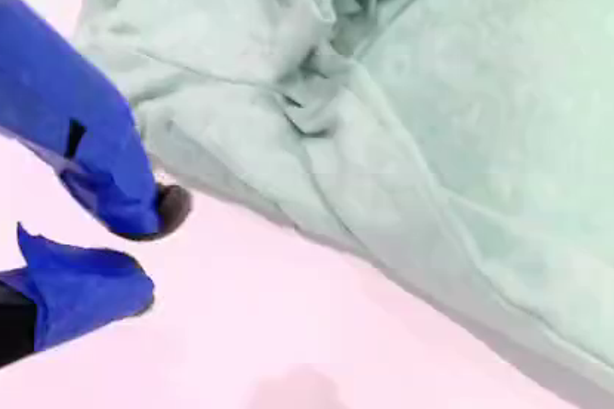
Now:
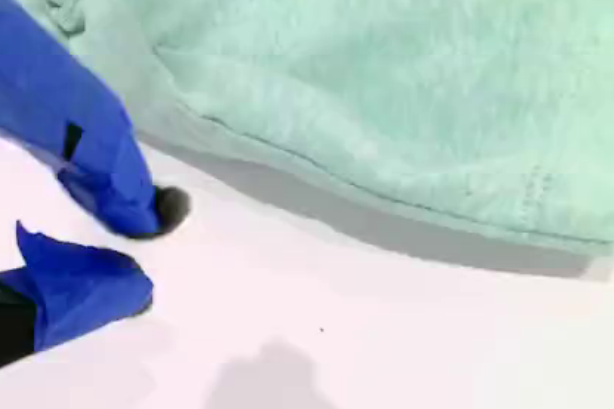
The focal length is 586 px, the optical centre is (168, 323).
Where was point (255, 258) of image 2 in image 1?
[613, 319]
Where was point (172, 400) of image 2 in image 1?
out of view
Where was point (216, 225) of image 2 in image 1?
[548, 272]
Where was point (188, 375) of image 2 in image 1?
out of view
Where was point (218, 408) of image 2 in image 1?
out of view
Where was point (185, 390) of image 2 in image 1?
out of view
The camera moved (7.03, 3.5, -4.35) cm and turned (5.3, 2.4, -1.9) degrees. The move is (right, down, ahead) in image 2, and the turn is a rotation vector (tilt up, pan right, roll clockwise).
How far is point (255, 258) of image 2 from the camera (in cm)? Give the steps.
Same point in image 1: (613, 319)
Lens distortion: too large to triangulate
Estimated depth ≈ 18.1 cm
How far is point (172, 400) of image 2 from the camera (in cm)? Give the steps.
Same point in image 1: out of view, so can't triangulate
Estimated depth ≈ 19.1 cm
